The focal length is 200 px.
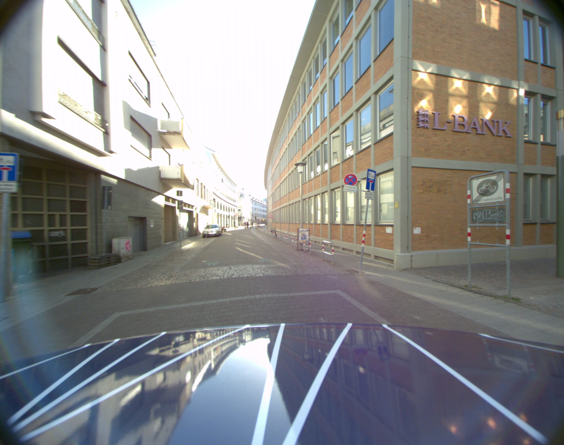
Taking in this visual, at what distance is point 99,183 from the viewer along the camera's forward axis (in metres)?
7.52

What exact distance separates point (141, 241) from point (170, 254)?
185 cm

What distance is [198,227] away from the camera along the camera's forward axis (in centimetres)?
2547

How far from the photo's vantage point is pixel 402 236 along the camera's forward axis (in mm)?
6467

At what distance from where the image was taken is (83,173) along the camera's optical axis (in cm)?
705

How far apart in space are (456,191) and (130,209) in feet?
45.3

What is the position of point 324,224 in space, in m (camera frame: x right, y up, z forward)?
(2.64, -0.01, 12.62)

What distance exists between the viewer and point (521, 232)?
7702 millimetres

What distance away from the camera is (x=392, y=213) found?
7.17m

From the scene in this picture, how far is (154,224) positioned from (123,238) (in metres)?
3.46

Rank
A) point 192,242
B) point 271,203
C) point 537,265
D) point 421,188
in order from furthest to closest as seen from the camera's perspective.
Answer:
point 271,203, point 192,242, point 537,265, point 421,188

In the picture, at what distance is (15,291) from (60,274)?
5.67 ft

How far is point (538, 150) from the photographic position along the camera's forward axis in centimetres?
791

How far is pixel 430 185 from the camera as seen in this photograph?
22.3 feet

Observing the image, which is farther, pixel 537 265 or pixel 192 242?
pixel 192 242

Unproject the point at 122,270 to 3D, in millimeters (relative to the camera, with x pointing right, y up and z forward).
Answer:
(-6101, -1734, 7511)

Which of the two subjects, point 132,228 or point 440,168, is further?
point 132,228

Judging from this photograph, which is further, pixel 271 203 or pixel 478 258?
pixel 271 203

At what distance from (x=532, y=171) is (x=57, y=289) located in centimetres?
1659

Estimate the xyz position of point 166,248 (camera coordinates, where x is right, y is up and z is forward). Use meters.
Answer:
(-7.67, -1.59, 13.03)

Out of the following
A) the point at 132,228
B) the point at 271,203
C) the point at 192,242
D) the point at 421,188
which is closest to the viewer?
the point at 421,188

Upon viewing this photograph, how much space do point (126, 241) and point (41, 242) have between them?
7.73 feet

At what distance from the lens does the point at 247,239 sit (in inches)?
720
